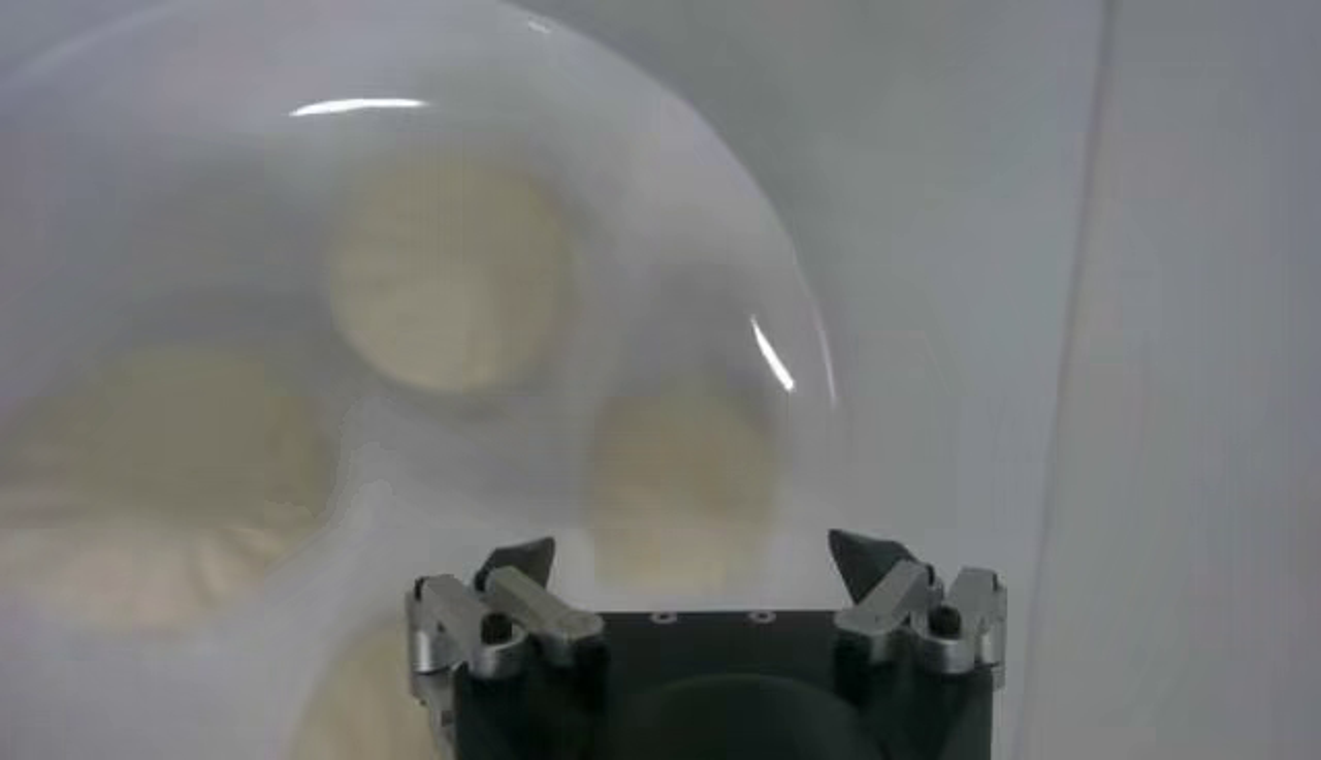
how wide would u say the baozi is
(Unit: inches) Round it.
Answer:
3in
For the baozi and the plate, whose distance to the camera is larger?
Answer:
the plate
